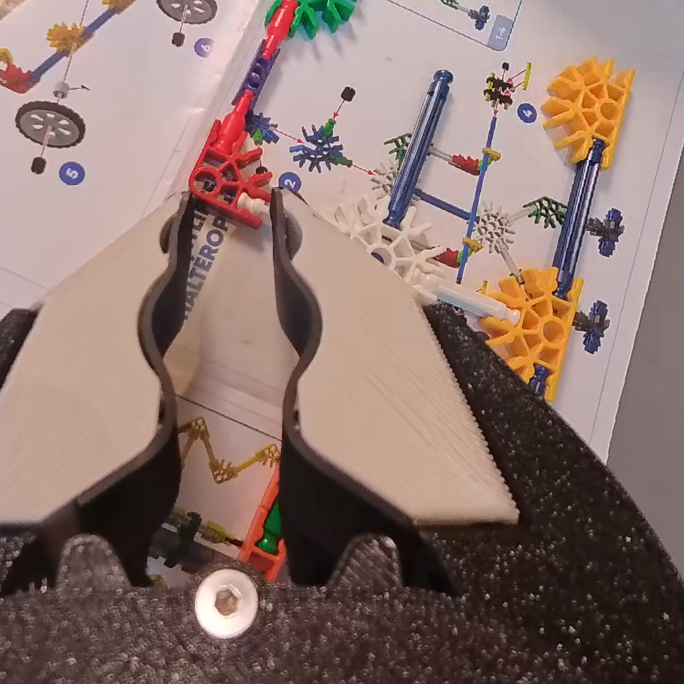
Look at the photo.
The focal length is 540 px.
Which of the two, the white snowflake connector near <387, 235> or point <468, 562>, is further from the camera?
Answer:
the white snowflake connector near <387, 235>
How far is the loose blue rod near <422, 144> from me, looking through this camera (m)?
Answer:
0.164 m
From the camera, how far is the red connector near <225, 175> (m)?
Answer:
0.146 m
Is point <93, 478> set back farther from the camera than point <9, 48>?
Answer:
no
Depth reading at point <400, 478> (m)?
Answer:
0.074 m
